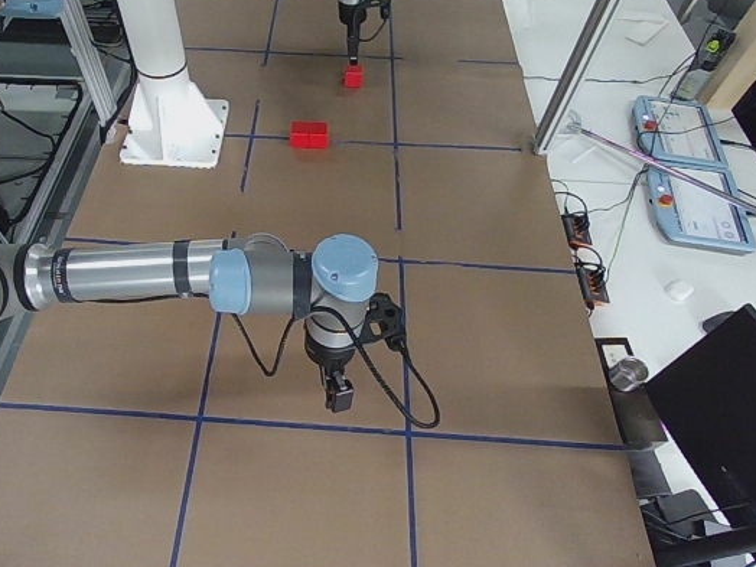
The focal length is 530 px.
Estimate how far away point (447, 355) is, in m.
1.102
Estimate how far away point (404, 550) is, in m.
0.894
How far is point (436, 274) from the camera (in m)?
1.220
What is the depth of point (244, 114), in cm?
153.3
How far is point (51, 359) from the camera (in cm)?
109.2
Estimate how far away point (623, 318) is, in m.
1.268
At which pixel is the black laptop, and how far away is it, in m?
(711, 400), 0.856 m
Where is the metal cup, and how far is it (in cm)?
(628, 372), 108.9 cm
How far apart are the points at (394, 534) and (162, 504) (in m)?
0.406
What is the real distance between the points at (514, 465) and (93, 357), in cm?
84.7
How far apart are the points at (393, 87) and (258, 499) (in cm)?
122.8
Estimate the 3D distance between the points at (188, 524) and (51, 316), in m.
0.536
